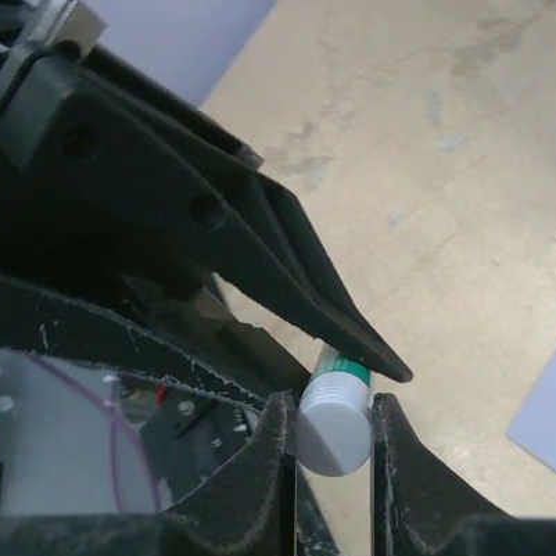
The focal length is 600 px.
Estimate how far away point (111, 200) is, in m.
0.133
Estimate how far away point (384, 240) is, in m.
0.476
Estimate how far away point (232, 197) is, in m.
0.182
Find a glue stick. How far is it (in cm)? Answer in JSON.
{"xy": [334, 442], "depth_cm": 12.2}
